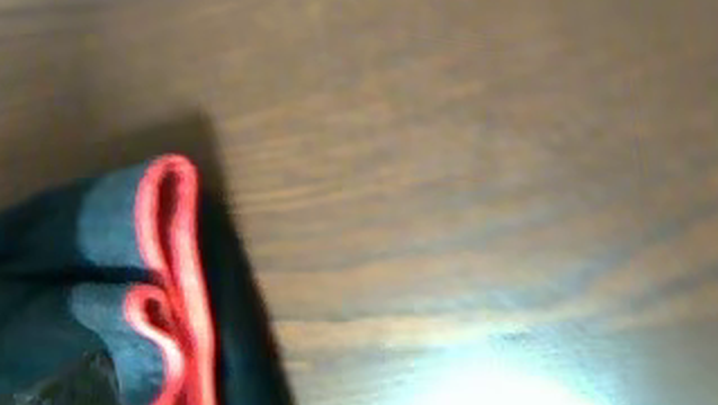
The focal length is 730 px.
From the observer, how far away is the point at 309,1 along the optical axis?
13.95 inches

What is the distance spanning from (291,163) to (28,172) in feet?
0.523

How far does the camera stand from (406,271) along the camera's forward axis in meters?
0.349

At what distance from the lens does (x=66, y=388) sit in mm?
92

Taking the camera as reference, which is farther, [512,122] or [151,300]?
[151,300]

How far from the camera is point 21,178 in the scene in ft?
1.423

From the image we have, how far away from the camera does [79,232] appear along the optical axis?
1.228 feet

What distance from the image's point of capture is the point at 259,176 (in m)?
0.375

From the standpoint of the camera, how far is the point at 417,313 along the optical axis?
34.9 cm

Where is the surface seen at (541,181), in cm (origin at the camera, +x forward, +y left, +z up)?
(31.9, -8.2, 0.9)

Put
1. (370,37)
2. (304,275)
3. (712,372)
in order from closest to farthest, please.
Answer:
1. (712,372)
2. (370,37)
3. (304,275)

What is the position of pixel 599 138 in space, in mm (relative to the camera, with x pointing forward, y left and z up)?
(306, -105, 28)

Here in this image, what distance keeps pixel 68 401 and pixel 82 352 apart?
31.6cm

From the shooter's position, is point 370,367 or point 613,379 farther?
point 370,367

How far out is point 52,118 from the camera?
421mm

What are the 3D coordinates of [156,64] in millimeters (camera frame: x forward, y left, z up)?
(392, 102, 72)

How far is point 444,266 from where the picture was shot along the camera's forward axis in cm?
34.1

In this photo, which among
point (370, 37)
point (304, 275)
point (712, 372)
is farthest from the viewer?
point (304, 275)

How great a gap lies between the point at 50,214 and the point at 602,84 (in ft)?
0.898

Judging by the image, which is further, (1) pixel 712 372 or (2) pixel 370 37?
(2) pixel 370 37

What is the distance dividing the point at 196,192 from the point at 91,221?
0.050 m

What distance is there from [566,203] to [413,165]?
2.89 inches

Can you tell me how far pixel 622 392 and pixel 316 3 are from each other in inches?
9.02
